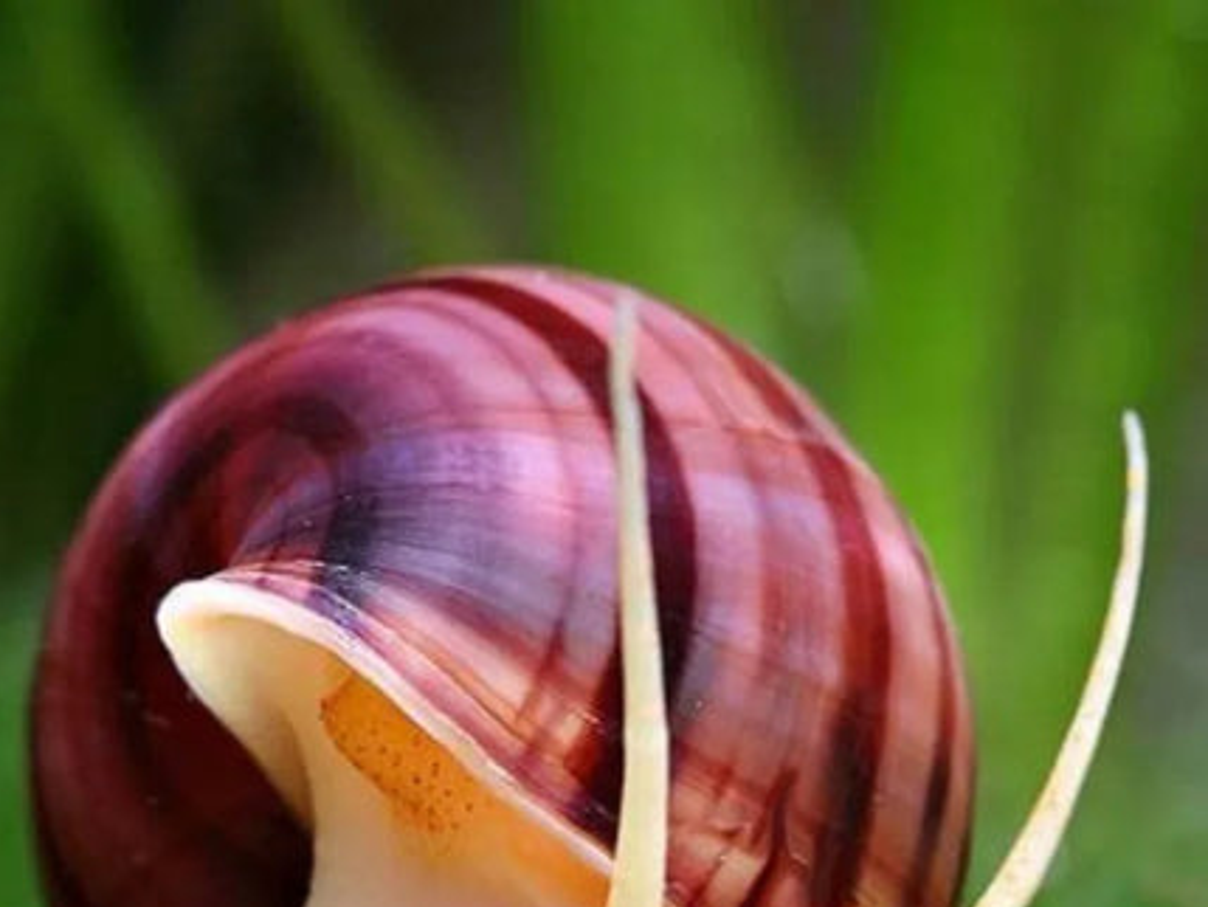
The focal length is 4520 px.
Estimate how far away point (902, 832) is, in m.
0.185
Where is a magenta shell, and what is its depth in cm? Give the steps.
Pixel: (516, 632)
Endpoints: (60, 581), (955, 674)
Apparent span = √((955 - 60)² + (674 - 581)²) = 900 px
Actual span ≈ 3.7 cm
Depth = focal length × actual span / apparent span = 4520 × 3.7 / 900 = 18.6 cm
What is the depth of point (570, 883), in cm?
18.0
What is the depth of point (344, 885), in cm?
19.0
